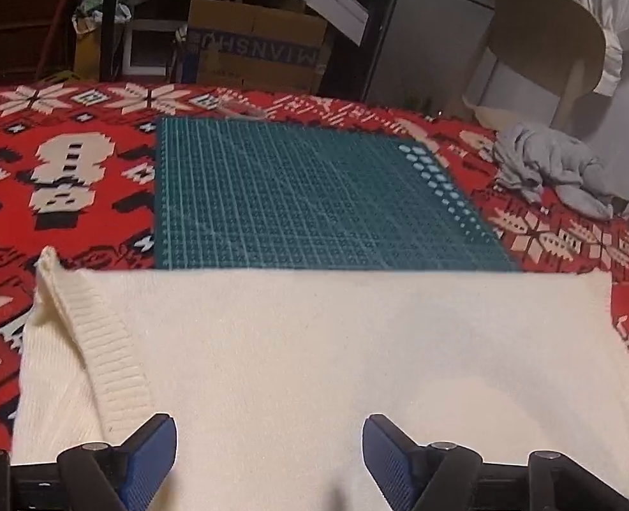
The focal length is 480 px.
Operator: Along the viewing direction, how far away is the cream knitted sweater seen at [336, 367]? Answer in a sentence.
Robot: The cream knitted sweater seen at [336, 367] sits about 24.4 centimetres away.
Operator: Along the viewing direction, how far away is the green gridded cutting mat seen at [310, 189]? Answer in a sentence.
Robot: The green gridded cutting mat seen at [310, 189] sits about 40.3 centimetres away.
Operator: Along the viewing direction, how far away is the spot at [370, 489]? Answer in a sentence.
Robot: The spot at [370, 489] sits about 19.6 centimetres away.
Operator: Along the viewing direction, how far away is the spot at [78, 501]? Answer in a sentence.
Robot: The spot at [78, 501] sits about 6.8 centimetres away.
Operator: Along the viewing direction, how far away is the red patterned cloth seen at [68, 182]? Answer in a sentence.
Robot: The red patterned cloth seen at [68, 182] sits about 33.3 centimetres away.
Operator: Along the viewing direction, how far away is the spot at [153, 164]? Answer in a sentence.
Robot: The spot at [153, 164] sits about 37.9 centimetres away.
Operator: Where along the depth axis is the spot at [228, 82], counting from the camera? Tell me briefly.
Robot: Looks like 162.4 centimetres.
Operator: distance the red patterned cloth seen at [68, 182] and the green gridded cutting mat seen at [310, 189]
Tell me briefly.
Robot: Close to 19.9 centimetres.
